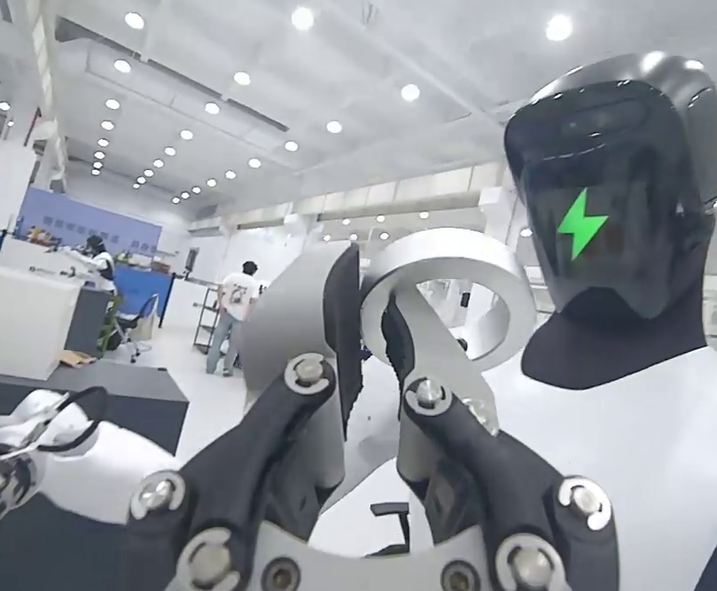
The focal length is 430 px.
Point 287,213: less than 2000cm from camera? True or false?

true

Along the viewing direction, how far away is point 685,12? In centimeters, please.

~330cm

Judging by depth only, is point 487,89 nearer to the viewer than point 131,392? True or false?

false

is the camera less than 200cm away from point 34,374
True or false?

true

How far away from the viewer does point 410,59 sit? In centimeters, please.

~476cm

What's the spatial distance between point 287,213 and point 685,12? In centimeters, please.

~618cm

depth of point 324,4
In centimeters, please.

~434cm

